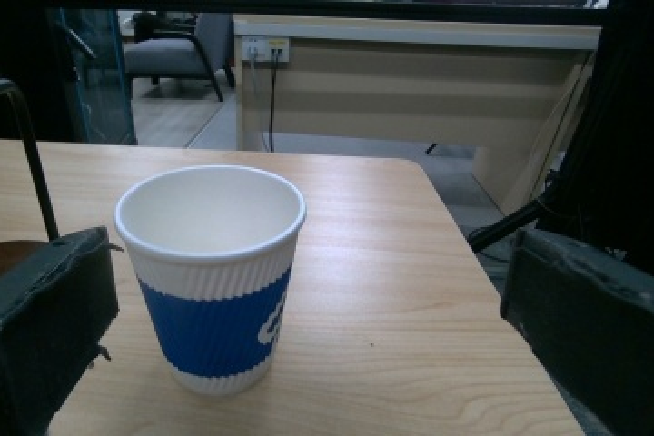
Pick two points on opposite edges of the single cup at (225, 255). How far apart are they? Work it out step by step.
Physical size: about 10.6 cm
Endpoints: (193, 167), (267, 368)
Size in pixels = sqrt((267 - 193)^2 + (368 - 167)^2) = 214 px
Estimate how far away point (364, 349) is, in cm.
21.8
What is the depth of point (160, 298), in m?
0.15
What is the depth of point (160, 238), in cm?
19.2
